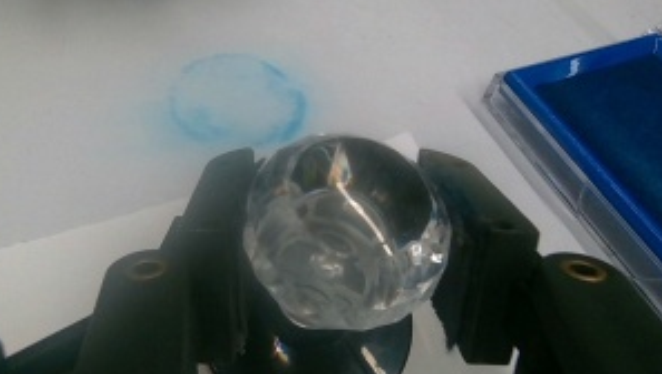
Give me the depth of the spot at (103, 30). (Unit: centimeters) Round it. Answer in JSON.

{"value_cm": 18}

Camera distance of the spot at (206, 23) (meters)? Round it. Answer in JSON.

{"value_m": 0.19}

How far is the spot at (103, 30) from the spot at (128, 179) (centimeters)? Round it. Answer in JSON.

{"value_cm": 7}

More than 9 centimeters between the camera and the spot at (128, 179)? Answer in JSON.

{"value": true}

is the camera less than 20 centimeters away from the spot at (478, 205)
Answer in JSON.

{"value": true}

